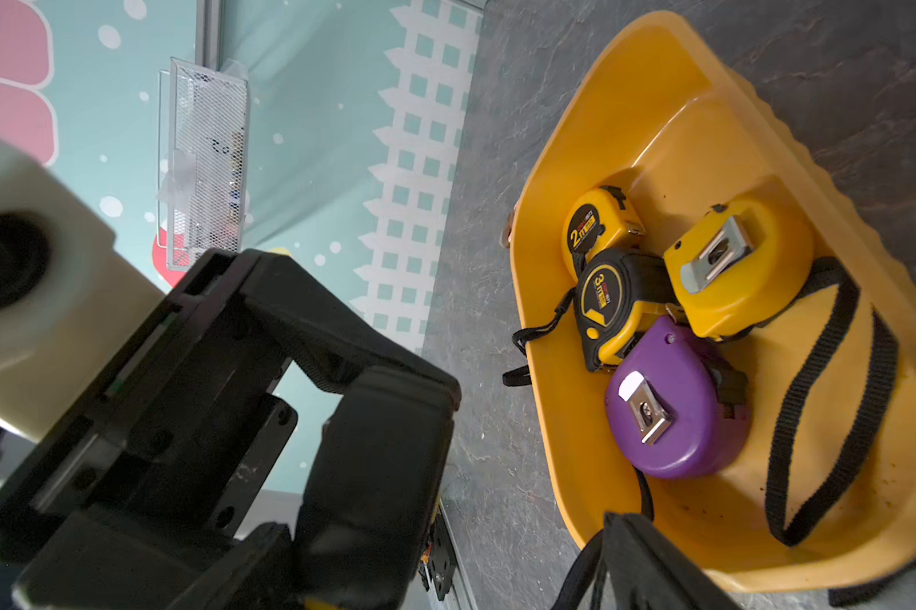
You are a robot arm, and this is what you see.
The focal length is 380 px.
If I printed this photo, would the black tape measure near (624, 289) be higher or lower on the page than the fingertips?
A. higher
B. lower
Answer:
A. higher
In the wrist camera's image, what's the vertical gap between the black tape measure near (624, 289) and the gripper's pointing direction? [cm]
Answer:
up 0.7 cm
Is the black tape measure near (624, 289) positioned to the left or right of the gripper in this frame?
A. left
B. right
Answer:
B. right
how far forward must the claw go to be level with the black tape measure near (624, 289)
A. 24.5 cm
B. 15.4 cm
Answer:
B. 15.4 cm
